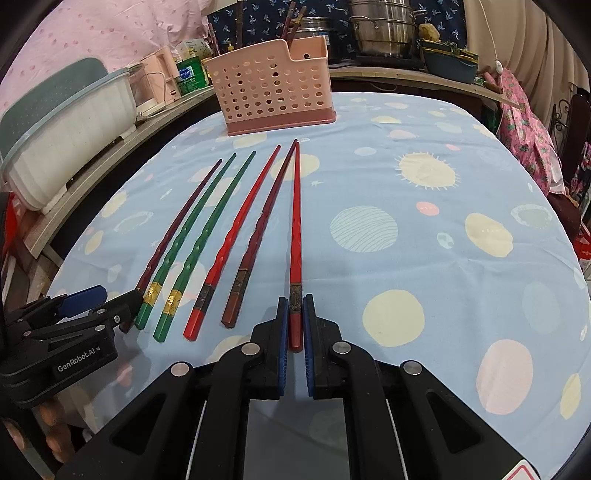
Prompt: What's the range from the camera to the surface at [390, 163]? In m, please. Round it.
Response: 0.21 meters.

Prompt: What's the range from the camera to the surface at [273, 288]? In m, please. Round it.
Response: 0.14 meters.

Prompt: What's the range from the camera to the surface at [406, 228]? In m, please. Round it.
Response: 0.15 meters.

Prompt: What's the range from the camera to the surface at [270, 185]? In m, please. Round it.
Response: 0.21 meters.

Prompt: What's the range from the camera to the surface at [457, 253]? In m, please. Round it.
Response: 0.13 meters.

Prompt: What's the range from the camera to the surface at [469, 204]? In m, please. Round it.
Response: 0.15 meters.

